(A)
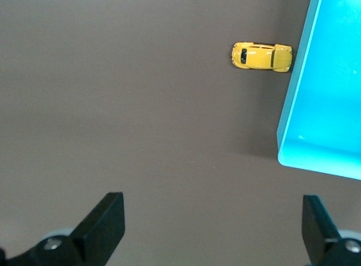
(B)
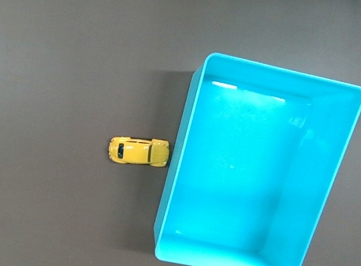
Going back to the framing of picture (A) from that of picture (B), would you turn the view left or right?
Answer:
left
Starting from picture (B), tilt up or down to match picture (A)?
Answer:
down
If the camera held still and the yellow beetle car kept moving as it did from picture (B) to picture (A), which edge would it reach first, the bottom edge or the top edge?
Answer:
the top edge
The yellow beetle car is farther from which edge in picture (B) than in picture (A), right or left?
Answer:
right
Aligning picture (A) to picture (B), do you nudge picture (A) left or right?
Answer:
left
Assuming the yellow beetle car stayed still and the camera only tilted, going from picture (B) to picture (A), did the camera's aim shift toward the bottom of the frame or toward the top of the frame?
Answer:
toward the bottom of the frame
